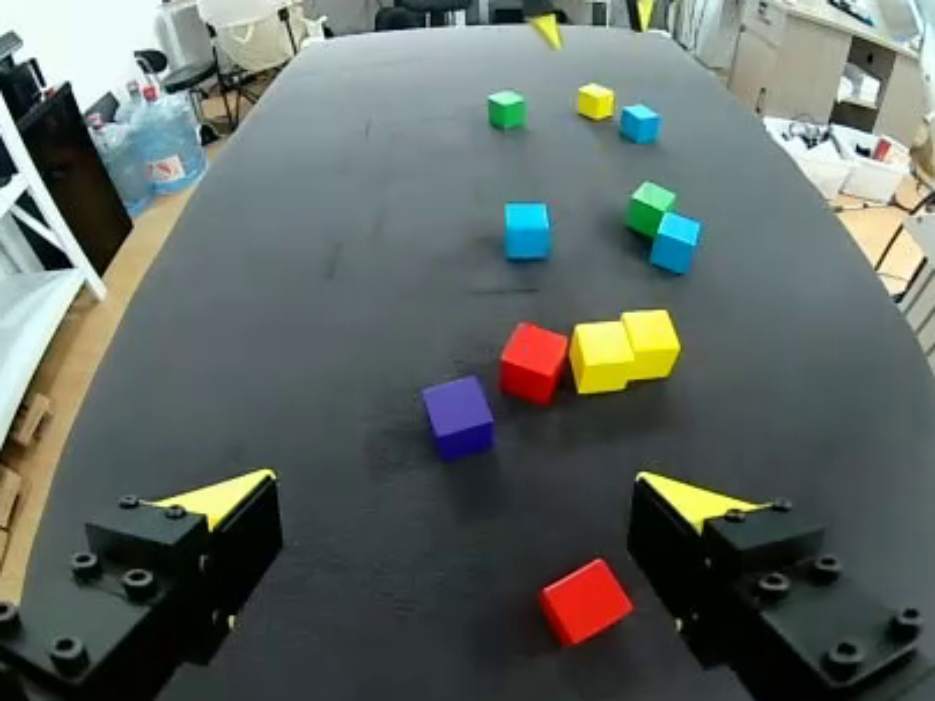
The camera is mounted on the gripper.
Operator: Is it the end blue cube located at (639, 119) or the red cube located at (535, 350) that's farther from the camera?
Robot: The end blue cube.
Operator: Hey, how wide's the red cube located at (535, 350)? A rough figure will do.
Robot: 33 millimetres.
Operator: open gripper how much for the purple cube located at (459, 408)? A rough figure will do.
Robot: 31 millimetres.
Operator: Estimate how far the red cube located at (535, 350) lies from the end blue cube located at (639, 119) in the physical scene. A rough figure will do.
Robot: 324 millimetres.
